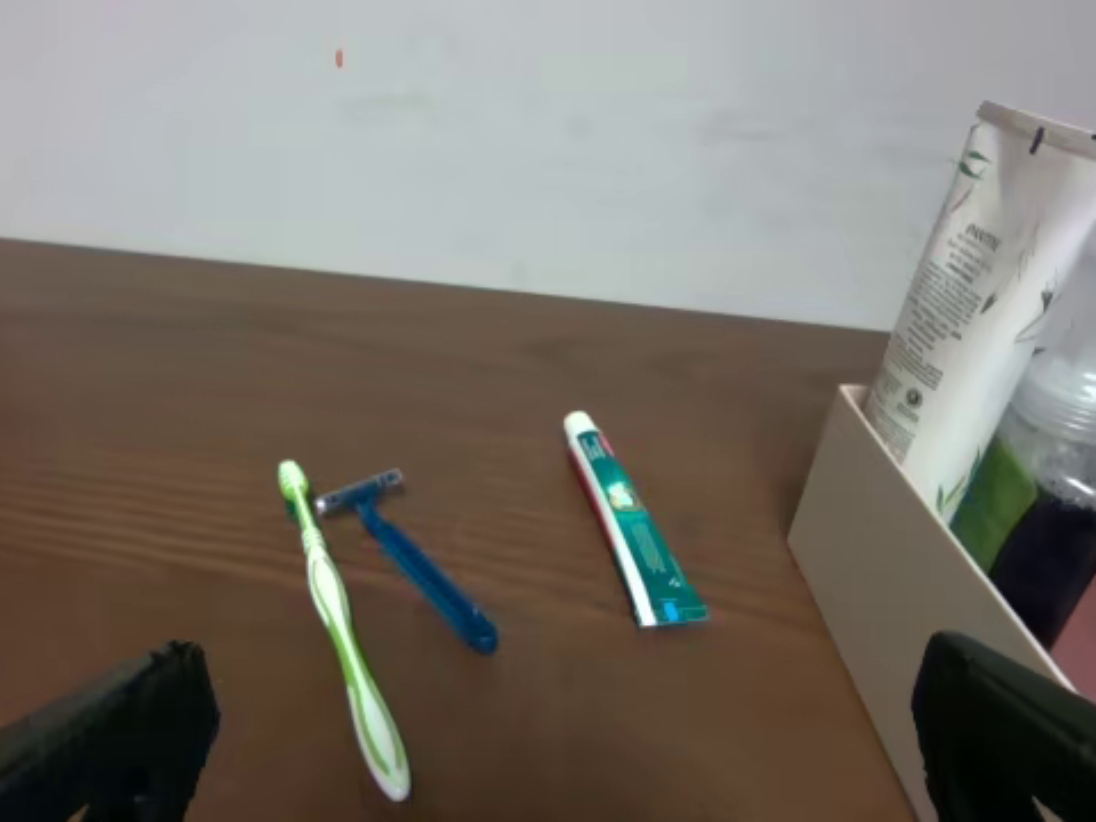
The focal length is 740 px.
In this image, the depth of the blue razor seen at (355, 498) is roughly 37.0 cm.
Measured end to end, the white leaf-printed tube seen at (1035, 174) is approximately 12.7 cm.
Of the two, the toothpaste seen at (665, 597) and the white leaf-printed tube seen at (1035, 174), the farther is the toothpaste.
